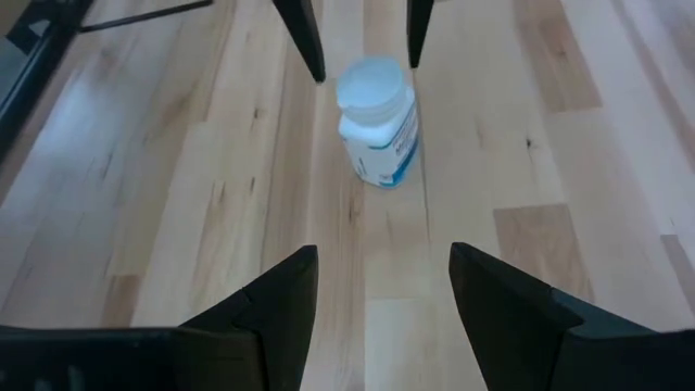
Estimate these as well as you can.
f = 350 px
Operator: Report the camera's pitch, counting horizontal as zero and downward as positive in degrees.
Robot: approximately 59 degrees
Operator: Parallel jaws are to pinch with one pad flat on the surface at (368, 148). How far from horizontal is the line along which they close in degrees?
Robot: approximately 3 degrees
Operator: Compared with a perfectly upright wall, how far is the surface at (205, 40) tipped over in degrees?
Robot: approximately 90 degrees
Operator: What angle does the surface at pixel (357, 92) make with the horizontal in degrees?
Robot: approximately 5 degrees
